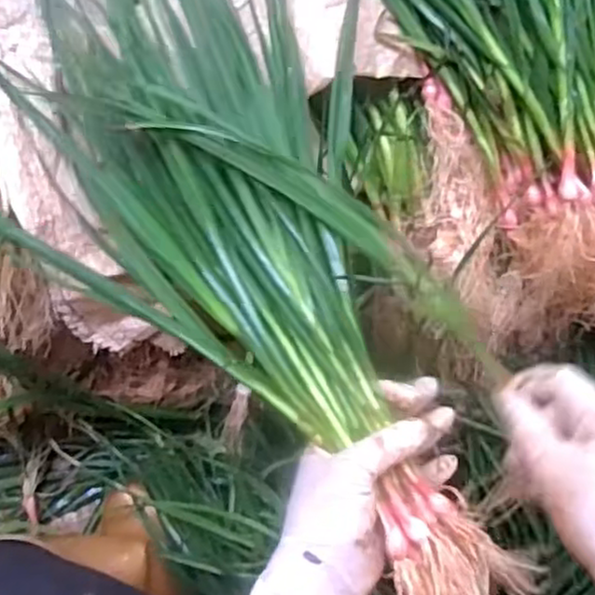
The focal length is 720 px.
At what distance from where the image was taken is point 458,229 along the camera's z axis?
0.584m

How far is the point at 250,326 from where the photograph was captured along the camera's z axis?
0.460 metres

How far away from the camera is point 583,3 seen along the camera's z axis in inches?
21.24

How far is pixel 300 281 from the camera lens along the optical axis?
0.464 m

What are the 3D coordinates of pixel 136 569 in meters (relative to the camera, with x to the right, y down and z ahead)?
(-0.095, 0.161, 0.442)

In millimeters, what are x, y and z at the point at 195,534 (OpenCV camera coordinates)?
(-96, 223, 699)

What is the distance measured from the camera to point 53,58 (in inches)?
22.84

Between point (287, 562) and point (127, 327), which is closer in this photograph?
point (287, 562)

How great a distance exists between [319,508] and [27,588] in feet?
0.502

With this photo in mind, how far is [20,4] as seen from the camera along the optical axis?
57.1 centimetres

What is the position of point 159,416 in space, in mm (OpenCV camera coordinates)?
(-137, 118, 737)

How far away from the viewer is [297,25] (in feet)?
1.759

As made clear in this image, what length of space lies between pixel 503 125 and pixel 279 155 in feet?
0.608

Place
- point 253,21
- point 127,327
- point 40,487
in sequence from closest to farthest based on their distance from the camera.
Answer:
point 253,21 → point 127,327 → point 40,487

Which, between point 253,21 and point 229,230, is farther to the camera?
point 253,21

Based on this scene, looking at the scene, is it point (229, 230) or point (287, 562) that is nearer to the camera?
point (287, 562)

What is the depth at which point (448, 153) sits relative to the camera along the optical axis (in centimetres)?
57.2

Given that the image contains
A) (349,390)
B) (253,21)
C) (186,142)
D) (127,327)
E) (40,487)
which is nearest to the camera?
(349,390)

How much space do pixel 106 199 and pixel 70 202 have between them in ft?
0.101

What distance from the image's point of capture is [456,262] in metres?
0.586

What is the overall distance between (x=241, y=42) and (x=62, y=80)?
0.497 ft

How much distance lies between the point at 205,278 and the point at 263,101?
5.55 inches

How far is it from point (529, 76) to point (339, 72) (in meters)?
0.145
